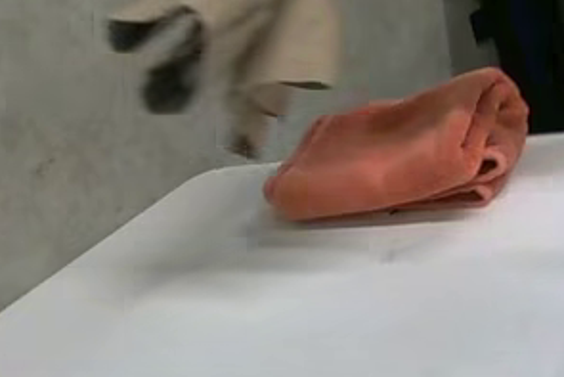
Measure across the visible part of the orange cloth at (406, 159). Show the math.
Physical size: about 24.0 cm
Opposite edges: (271, 201), (527, 123)
Size in pixels = sqrt((527 - 271)^2 + (201 - 123)^2) = 268 px
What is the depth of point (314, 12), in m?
0.543
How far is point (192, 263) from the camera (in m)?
0.706
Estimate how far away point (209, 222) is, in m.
0.796
